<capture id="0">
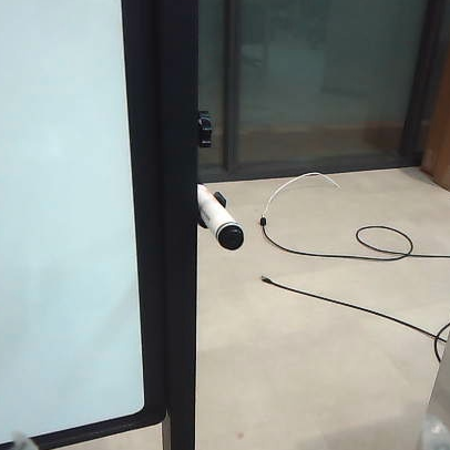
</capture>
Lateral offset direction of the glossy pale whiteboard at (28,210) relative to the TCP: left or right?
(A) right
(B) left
(B) left
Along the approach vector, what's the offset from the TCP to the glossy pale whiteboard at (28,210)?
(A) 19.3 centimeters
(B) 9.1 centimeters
(A) 19.3 centimeters
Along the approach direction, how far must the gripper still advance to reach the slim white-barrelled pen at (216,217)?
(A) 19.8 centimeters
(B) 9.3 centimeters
(A) 19.8 centimeters
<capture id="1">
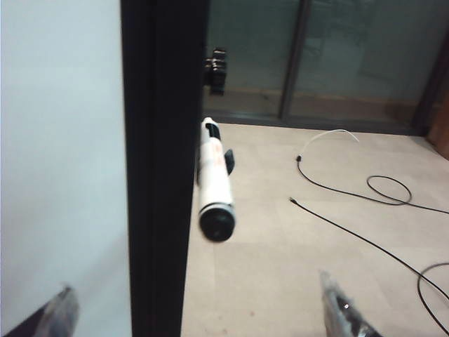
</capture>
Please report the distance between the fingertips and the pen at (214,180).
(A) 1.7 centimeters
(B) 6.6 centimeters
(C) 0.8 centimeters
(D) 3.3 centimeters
(B) 6.6 centimeters
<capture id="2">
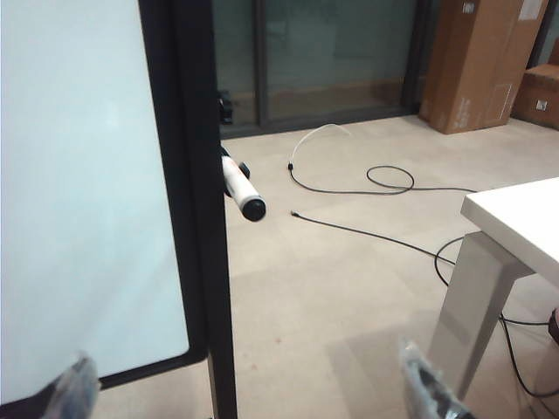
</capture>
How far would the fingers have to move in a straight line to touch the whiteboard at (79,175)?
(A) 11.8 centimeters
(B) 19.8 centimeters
(B) 19.8 centimeters
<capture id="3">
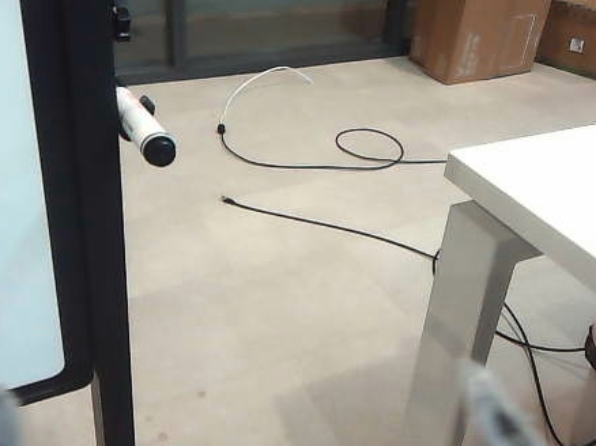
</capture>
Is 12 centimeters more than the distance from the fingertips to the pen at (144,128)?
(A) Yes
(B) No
(B) No
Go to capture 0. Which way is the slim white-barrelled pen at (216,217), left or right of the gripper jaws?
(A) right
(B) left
(B) left
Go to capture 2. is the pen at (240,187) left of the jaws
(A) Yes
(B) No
(A) Yes
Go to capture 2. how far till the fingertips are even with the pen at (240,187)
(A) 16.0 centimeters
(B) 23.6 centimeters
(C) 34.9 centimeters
(A) 16.0 centimeters
